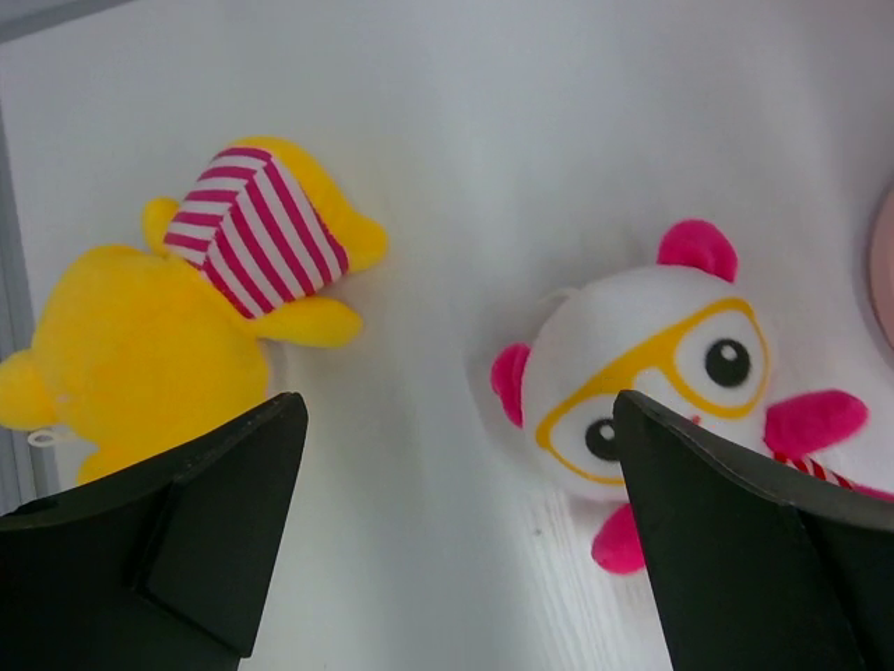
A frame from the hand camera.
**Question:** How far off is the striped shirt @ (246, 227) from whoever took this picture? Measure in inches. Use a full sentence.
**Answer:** The range from the camera to the striped shirt @ (246, 227) is 9.9 inches.

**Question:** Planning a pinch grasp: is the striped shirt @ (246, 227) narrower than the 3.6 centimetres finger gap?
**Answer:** No.

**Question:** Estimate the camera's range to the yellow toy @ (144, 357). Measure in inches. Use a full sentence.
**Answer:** Seen from the camera, the yellow toy @ (144, 357) lies at a depth of 9.4 inches.

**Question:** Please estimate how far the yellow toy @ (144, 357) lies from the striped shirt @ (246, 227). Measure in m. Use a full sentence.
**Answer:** As the crow flies, the yellow toy @ (144, 357) to the striped shirt @ (246, 227) is 0.073 metres.

